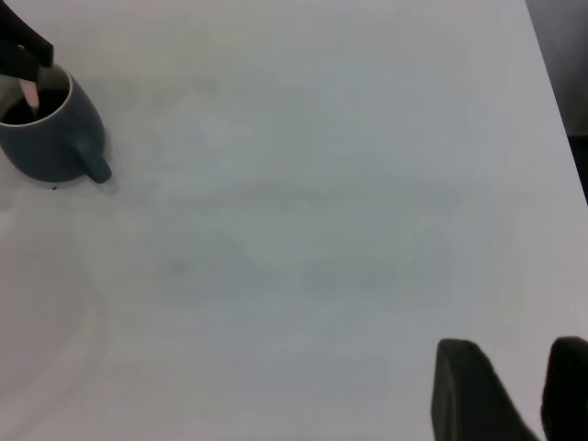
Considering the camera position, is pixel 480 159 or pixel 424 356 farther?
pixel 480 159

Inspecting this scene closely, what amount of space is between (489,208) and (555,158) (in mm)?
99

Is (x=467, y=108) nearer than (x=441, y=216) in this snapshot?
No

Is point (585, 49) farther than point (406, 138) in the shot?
Yes

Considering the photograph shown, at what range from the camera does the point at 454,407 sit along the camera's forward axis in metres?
0.10

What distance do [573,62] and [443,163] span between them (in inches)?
28.22

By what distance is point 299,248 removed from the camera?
1.722ft

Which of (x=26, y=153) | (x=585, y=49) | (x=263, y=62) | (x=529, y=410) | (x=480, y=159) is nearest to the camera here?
(x=529, y=410)

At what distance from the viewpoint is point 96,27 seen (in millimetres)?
665

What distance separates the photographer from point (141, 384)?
460 mm

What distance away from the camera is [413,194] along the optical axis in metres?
0.56

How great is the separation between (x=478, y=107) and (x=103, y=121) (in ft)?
1.32

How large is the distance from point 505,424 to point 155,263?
0.45 metres

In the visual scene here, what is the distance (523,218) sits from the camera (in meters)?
0.55

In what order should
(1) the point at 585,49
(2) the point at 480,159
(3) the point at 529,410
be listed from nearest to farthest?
(3) the point at 529,410 < (2) the point at 480,159 < (1) the point at 585,49

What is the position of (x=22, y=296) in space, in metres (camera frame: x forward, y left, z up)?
(0.497, 0.235, -0.063)

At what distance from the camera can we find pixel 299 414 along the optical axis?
451 millimetres

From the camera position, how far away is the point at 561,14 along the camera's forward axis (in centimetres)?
100.3

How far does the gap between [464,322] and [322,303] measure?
0.408 feet

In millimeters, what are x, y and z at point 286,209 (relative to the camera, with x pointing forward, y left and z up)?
(546, 3, 16)

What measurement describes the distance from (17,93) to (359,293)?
1.213 ft

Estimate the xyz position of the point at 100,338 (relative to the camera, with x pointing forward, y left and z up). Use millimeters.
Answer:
(479, 160, -97)

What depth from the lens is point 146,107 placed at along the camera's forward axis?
606 millimetres
